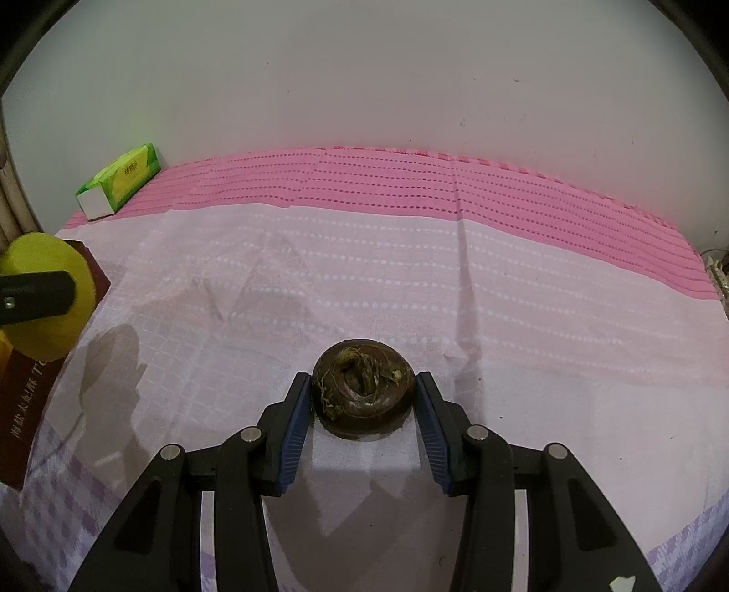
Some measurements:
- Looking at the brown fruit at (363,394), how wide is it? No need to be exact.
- Approximately 4 centimeters
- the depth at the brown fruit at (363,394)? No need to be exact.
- Approximately 10 centimeters
